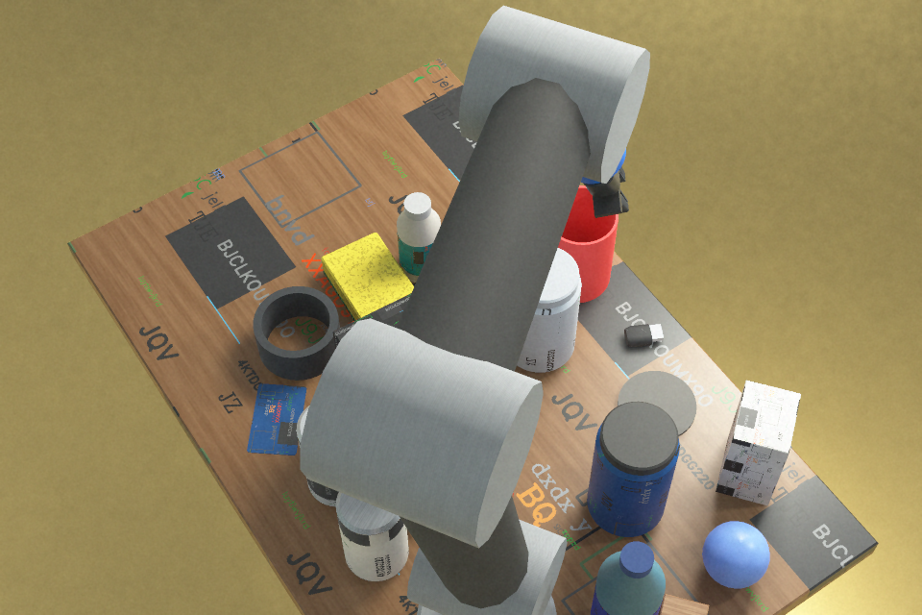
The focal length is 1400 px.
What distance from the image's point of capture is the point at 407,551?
1.430m

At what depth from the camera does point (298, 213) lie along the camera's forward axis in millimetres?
1691

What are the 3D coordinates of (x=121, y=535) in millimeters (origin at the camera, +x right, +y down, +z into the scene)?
(-595, 400, 2455)

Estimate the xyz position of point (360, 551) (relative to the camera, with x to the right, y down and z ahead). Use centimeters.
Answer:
(-9.8, 23.8, 136.6)

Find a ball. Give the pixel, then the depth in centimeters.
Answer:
[736,554], 137.6 centimeters

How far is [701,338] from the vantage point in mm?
2670

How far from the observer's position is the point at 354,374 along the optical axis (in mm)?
809

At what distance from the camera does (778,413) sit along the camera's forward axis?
1.399m

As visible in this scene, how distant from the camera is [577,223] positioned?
162.1cm

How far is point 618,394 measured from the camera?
155.0cm

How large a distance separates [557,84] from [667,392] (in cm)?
61.8

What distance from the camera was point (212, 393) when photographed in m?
1.554

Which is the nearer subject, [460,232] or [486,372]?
[486,372]

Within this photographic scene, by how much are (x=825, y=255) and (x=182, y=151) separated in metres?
1.334

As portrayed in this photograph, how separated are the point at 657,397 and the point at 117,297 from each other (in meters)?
0.631

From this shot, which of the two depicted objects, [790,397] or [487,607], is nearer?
[487,607]

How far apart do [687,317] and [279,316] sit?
1276 mm

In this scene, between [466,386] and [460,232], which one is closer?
[466,386]
